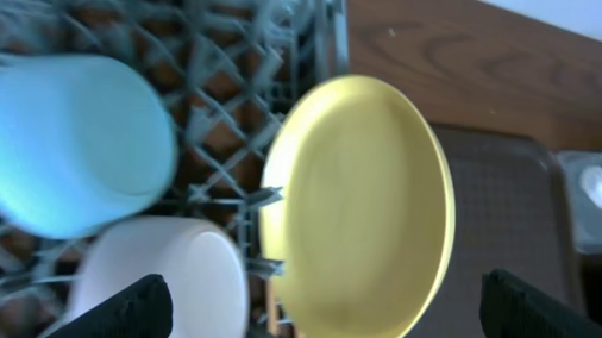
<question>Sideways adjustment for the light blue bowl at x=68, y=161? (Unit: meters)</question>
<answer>0.134 m left, approximately.</answer>
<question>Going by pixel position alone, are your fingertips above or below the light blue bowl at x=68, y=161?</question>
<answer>The fingertips appear below the light blue bowl at x=68, y=161 in the photo.</answer>
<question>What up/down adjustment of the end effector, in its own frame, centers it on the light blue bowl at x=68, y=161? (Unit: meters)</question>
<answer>The gripper should go 0.020 m down.</answer>
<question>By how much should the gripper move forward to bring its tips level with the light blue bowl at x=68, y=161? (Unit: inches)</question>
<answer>4.3 in.</answer>
